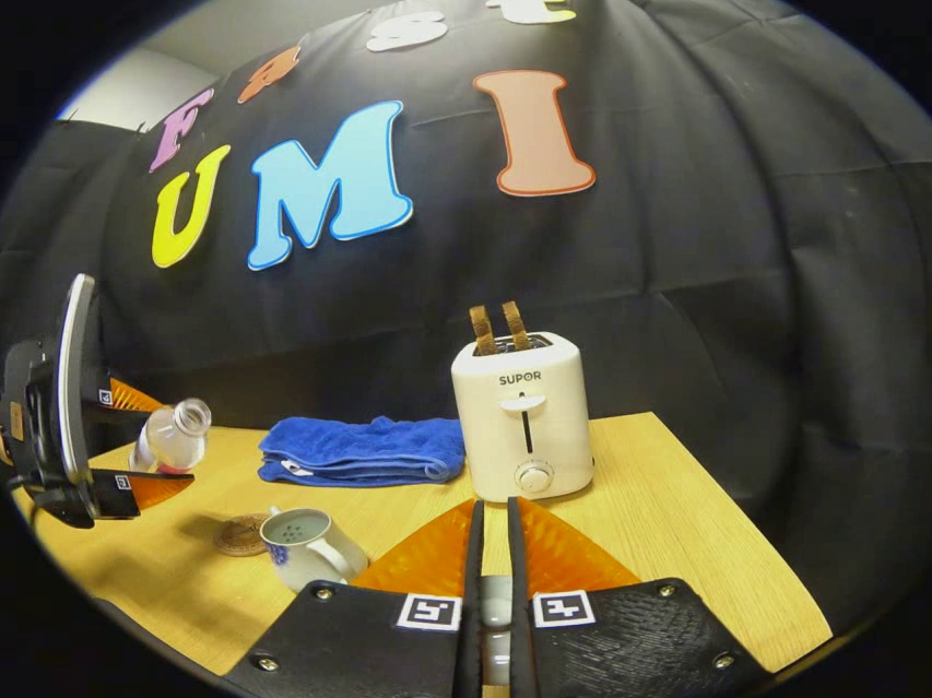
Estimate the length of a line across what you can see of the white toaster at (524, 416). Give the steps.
Real size: about 11.4 cm
Edge pixels: (461, 426), (586, 408)
Size in the image = sqrt((586 - 461)^2 + (426 - 408)^2) = 126 px
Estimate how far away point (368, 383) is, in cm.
55.6
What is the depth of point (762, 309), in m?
0.412
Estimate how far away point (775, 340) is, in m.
0.409
